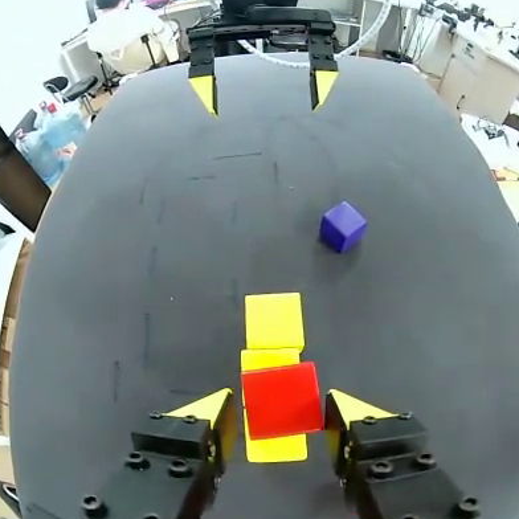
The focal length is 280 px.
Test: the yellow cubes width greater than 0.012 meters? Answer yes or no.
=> yes
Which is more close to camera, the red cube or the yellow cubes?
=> the red cube
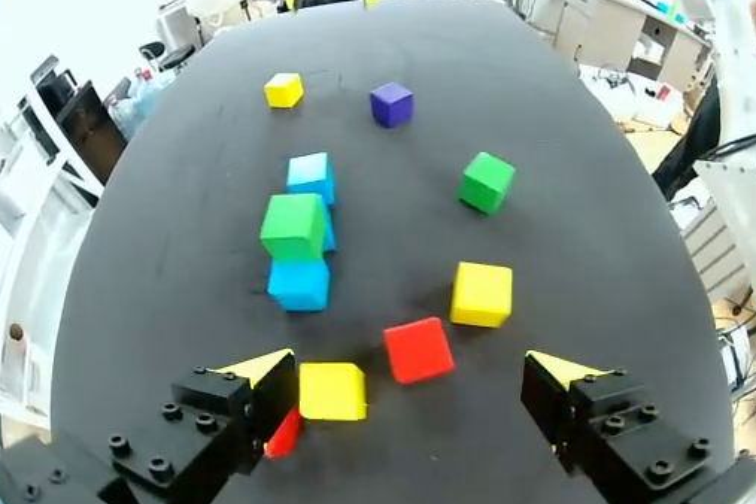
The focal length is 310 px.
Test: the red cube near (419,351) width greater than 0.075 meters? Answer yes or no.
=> no
